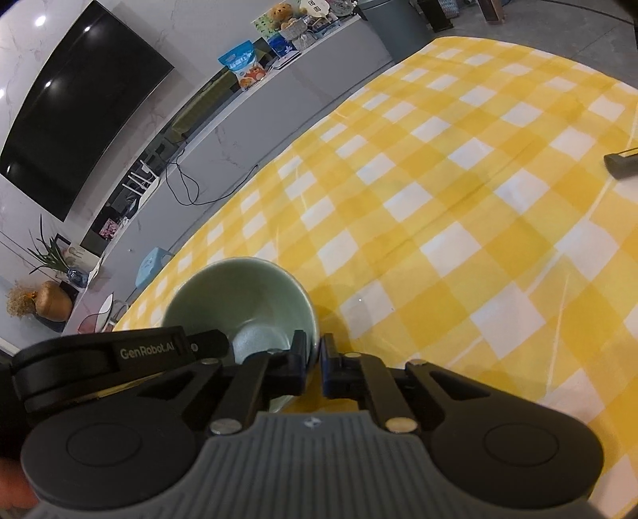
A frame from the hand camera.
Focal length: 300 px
Question: How far does the camera sit from the spot at column 122, row 210?
Answer: 1.61 metres

Question: Which one is deeper in the image, the spot at column 109, row 133 or the spot at column 357, row 212?
Answer: the spot at column 109, row 133

Question: More than 3 metres between the camera and the spot at column 140, row 97? Return a boolean.
Answer: false

Question: Taking depth into account, what's the distance between the spot at column 122, row 210 and the spot at column 453, row 249?
Answer: 1.99 metres

Question: Depth check: is the spot at column 221, row 112 in front of the spot at column 453, row 249 from the camera's point of view? Return a boolean.
Answer: false

